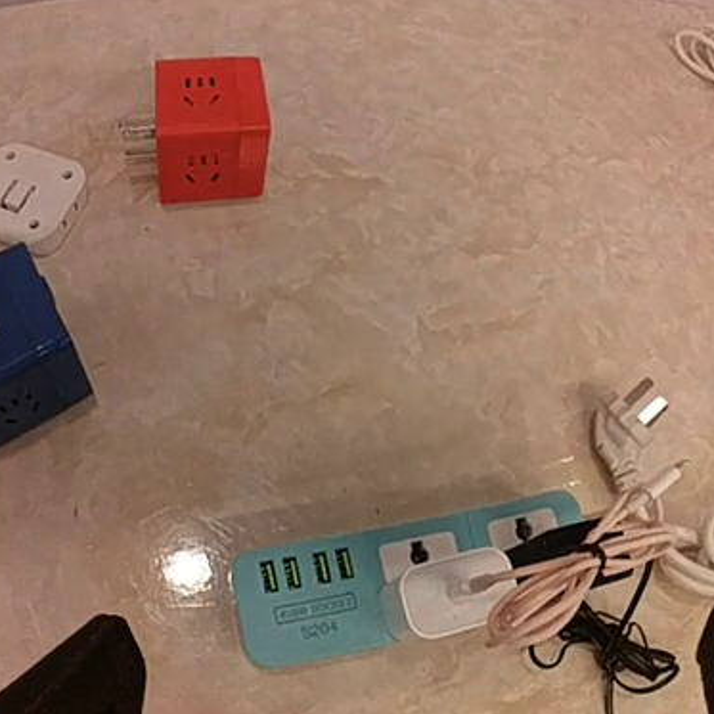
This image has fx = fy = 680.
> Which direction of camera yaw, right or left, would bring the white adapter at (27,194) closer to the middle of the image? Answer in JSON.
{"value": "left"}
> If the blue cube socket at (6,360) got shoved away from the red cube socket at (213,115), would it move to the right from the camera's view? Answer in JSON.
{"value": "no"}
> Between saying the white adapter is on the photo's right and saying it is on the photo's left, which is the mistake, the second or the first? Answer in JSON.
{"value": "the first"}
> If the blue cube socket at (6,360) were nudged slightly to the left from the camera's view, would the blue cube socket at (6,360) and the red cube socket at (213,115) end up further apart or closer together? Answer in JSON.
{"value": "further apart"}
